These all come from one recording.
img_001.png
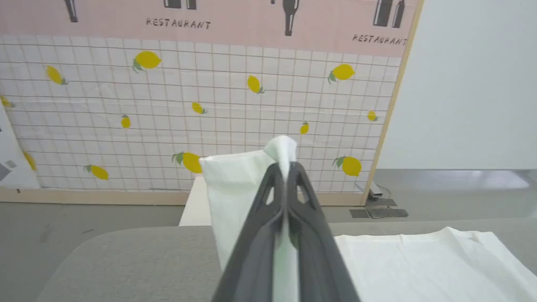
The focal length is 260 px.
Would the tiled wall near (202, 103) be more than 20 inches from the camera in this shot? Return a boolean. True
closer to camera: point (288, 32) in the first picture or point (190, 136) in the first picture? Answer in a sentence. Of point (288, 32) in the first picture and point (190, 136) in the first picture, the shallower in depth is point (288, 32) in the first picture.
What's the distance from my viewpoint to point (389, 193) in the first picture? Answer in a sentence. Point (389, 193) in the first picture has a depth from the camera of 48.0 inches.
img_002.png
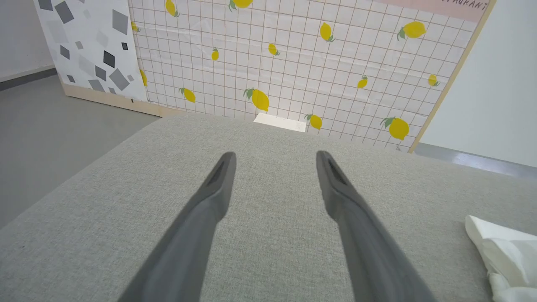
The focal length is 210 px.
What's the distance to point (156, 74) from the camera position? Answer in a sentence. Measured from the camera, point (156, 74) is 37.9 inches away.
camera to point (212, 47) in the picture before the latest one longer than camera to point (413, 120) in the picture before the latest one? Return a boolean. False
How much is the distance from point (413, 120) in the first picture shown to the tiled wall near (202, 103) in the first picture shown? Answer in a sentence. The distance separating point (413, 120) in the first picture shown and the tiled wall near (202, 103) in the first picture shown is roughly 35.3 inches.
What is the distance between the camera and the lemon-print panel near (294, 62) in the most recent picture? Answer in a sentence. Relative to the camera, the lemon-print panel near (294, 62) in the most recent picture sits at a depth of 31.7 inches.
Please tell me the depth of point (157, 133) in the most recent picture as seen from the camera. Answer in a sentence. Looking through the camera, point (157, 133) in the most recent picture is about 14.0 inches away.
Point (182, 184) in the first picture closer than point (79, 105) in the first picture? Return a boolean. False
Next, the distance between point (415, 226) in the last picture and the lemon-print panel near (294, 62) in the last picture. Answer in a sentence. Point (415, 226) in the last picture and the lemon-print panel near (294, 62) in the last picture are 27.9 inches apart.
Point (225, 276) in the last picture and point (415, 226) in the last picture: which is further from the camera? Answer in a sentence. Of point (225, 276) in the last picture and point (415, 226) in the last picture, the one farther from the camera is point (415, 226) in the last picture.
